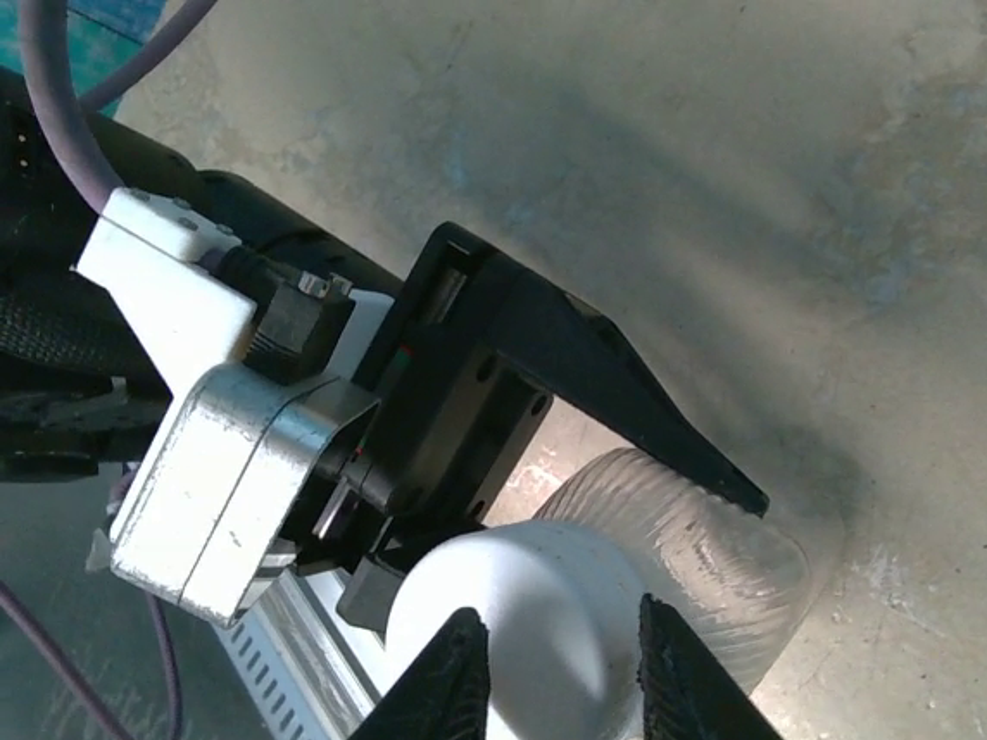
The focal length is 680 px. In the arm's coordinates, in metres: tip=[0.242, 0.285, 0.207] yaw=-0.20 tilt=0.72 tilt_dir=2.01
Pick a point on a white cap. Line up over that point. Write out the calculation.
White cap: at (527, 682)
Going straight down, the gripper lands at: (562, 640)
Error right in the image ≈ -0.006 m
Error up in the image ≈ -0.006 m
Image right, in the arm's axes = (cos(yaw), sin(yaw)) = (cos(-0.20), sin(-0.20)) = (0.980, -0.199)
Image up, in the arm's axes = (-sin(yaw), cos(yaw)) = (0.199, 0.980)
Move = error right * image right + error up * image up = -0.006 * (0.980, -0.199) + (-0.006) * (0.199, 0.980) = (-0.007, -0.005) m
New position = tip + move = (0.242, 0.285) + (-0.007, -0.005) = (0.235, 0.280) m
Distance to move = sqrt((-0.007)^2 + (-0.005)^2) = 0.009 m
Lined up to begin with (within 0.02 m)? 0.009 < 0.02, so yes
